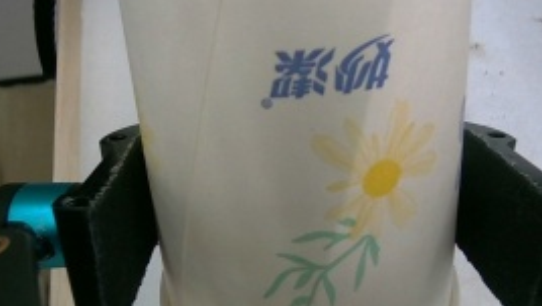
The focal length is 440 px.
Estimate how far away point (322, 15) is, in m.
0.062
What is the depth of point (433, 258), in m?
0.087
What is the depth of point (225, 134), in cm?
7.0
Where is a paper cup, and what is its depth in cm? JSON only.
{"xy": [298, 31], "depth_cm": 6.3}
